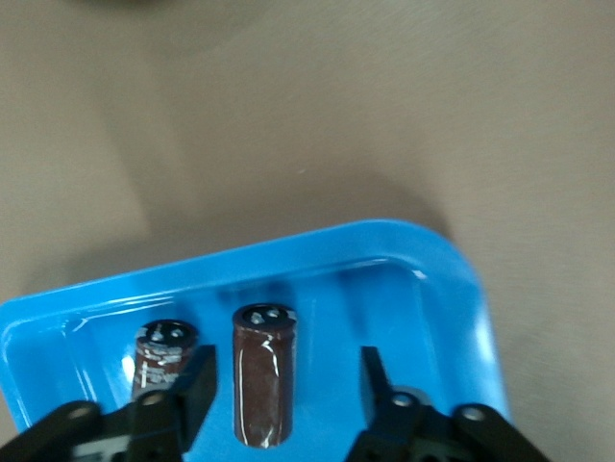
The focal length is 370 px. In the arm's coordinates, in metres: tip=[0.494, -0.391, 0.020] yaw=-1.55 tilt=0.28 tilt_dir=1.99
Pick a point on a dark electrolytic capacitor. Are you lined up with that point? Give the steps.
Dark electrolytic capacitor: pixel (263, 332)
Where the gripper would land: (287, 376)
Offset right in the image: about -0.007 m
Offset up in the image: about 0.023 m
Image right, in the arm's axes = (cos(yaw), sin(yaw)) = (cos(-1.55), sin(-1.55)) = (0.021, -1.000)
Image up, in the arm's axes = (-sin(yaw), cos(yaw)) = (1.000, 0.021)
Move = offset right * image right + offset up * image up = -0.007 * (0.021, -1.000) + 0.023 * (1.000, 0.021) = (0.023, 0.007) m
Goal = tip + move = (0.494, -0.391) + (0.023, 0.007) = (0.517, -0.384) m
Length of the move = sqrt(0.023^2 + 0.007^2) = 0.024 m
Lined up (within 0.02 m)? 0.024 >= 0.02, so no
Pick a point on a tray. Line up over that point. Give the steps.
Tray: pixel (382, 284)
Where the gripper would land: (287, 376)
Offset right in the image: about 0.040 m
Offset up in the image: about 0.038 m
Image right, in the arm's axes = (cos(yaw), sin(yaw)) = (cos(-1.55), sin(-1.55)) = (0.021, -1.000)
Image up, in the arm's axes = (-sin(yaw), cos(yaw)) = (1.000, 0.021)
Move = offset right * image right + offset up * image up = 0.040 * (0.021, -1.000) + 0.038 * (1.000, 0.021) = (0.039, -0.039) m
Goal = tip + move = (0.494, -0.391) + (0.039, -0.039) = (0.533, -0.430) m
Length of the move = sqrt(0.039^2 + (-0.039)^2) = 0.055 m
Lined up to begin with (within 0.02 m)? 0.055 >= 0.02, so no
